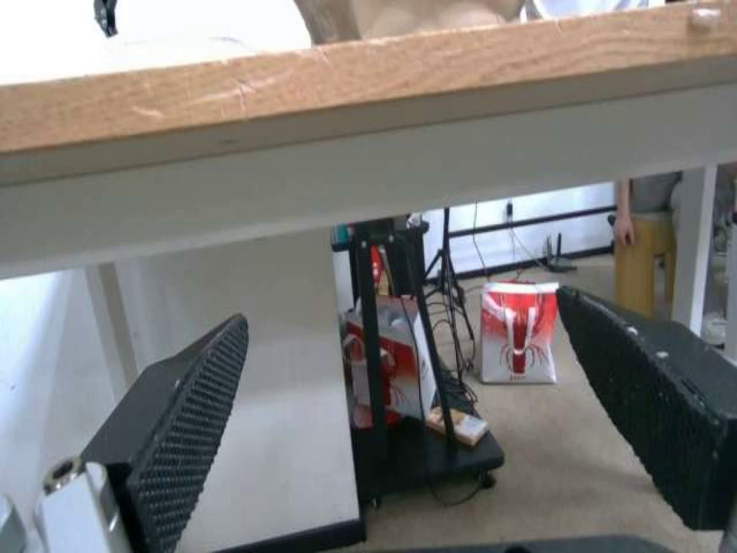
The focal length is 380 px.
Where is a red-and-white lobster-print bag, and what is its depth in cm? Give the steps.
Location: (518, 309)
Endpoints: (481, 332), (552, 333)
Span in pixels = √((552 - 481)² + (333 - 332)²) = 71 px
Actual span ≈ 26.5 cm
Distance from the camera = focal length · actual span / span in pixels = 380 · 26.5 / 71 = 141.8 cm
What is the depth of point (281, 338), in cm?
85.8
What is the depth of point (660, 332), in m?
0.086
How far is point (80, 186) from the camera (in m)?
0.241
